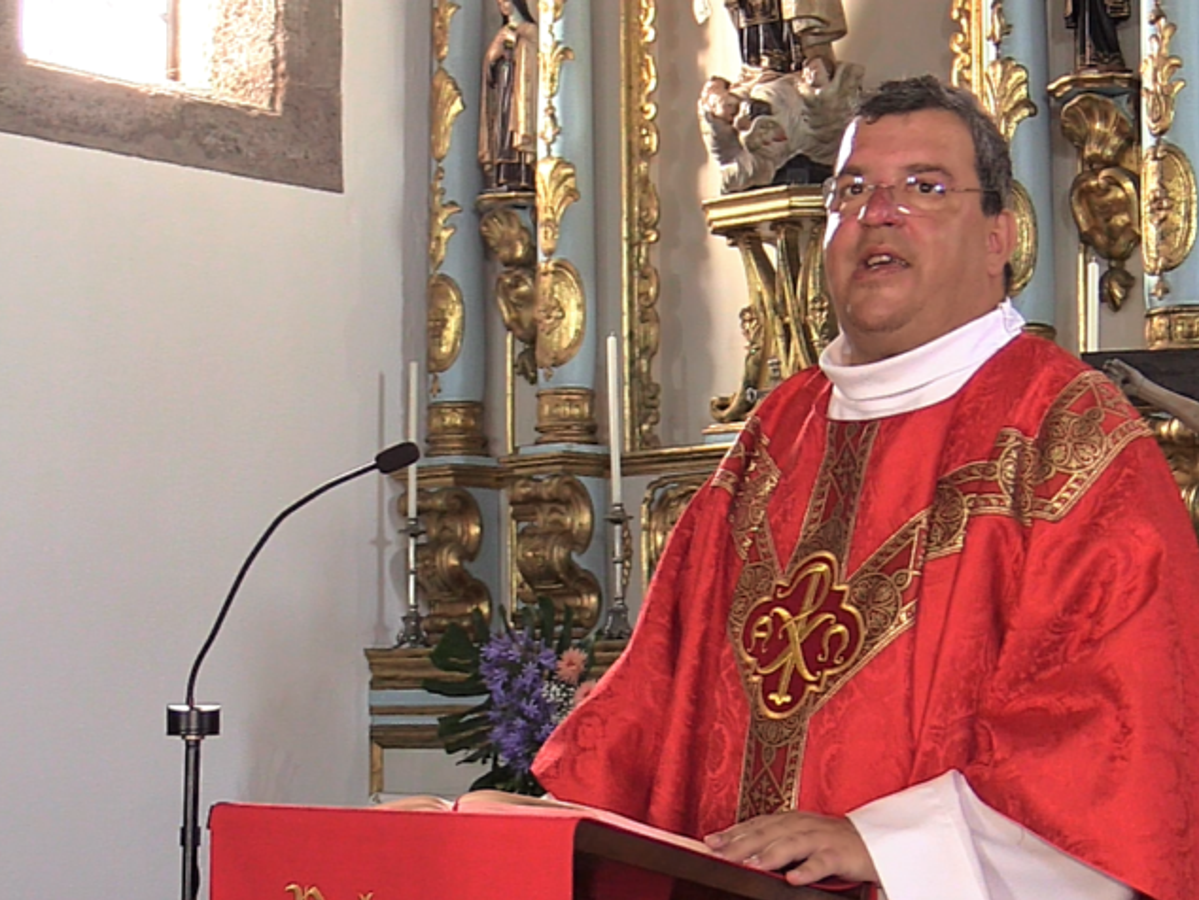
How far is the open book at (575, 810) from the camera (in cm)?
240.4
